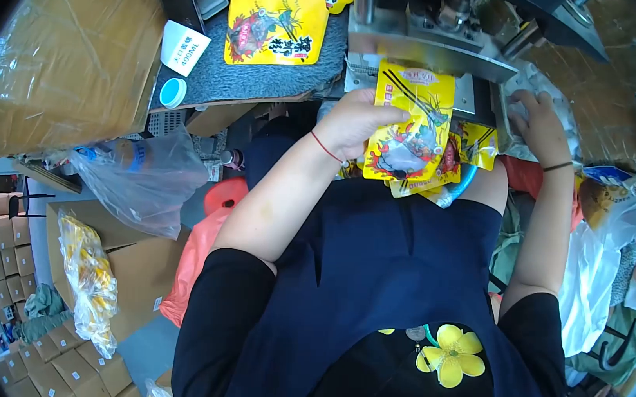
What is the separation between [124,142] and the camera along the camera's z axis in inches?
20.30

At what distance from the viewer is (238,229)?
0.322m

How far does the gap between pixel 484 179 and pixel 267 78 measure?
51.9 centimetres

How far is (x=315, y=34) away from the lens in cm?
34.2

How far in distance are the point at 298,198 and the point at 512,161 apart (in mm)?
869

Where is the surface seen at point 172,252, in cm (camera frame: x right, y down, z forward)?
(-73.6, 26.2, 104.3)

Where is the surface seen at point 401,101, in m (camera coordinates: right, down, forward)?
(0.111, -0.133, 0.297)

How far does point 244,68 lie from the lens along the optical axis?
374 mm

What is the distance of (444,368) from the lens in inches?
6.80

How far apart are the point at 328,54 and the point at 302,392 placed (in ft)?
1.446

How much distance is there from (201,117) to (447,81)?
848 millimetres

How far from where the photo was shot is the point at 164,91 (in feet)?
1.246

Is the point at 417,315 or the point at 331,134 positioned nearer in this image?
the point at 417,315

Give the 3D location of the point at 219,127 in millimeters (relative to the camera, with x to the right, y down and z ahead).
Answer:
(-435, -314, 975)

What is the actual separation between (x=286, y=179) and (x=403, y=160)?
0.163 meters

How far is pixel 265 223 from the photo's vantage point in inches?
12.61

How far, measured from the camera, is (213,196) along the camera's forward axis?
93.3 centimetres

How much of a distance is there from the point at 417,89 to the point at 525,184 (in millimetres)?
725

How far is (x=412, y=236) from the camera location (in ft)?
1.154
